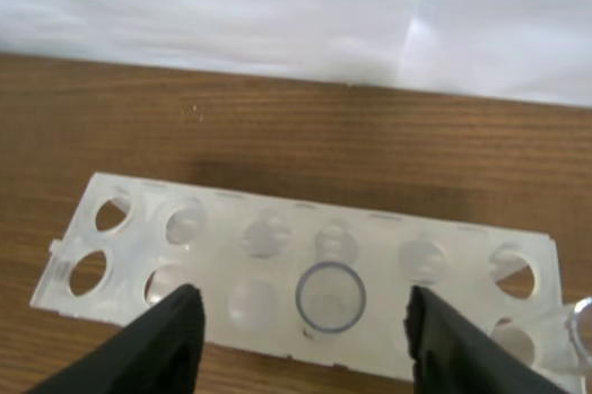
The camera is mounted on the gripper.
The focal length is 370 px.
the test tube seen at [331, 288] camera distance: 0.129 metres
the test tube seen at [331, 288] width (real): 0.024 metres
